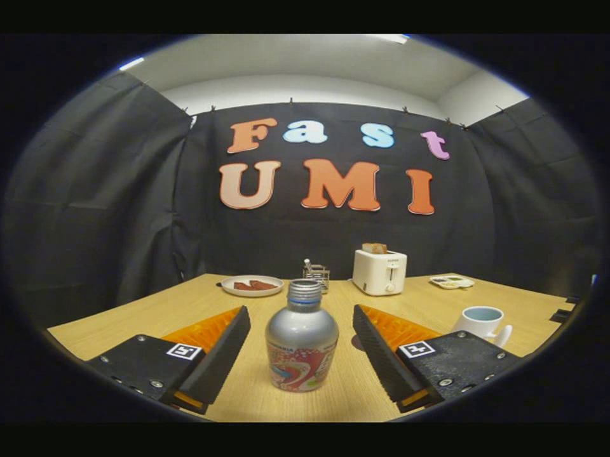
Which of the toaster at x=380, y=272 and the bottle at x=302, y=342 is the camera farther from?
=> The toaster.
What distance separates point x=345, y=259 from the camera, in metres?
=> 0.819 m.
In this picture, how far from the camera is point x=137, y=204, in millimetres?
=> 678 mm.
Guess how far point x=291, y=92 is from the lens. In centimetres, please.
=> 107.8 cm.
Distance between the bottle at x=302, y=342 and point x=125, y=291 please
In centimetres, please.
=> 86.8 cm.
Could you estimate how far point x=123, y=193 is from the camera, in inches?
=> 23.6 in.
